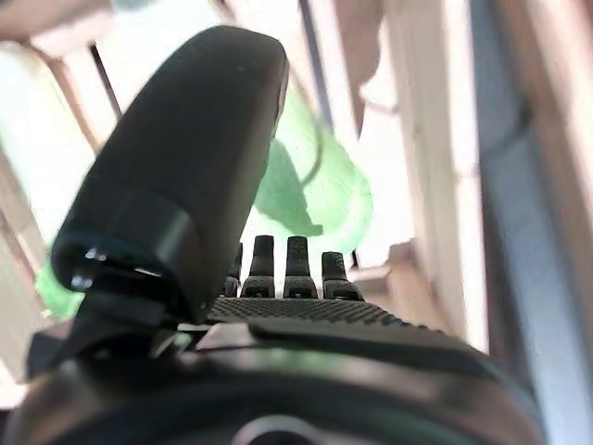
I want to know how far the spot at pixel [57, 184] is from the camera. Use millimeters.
310 millimeters

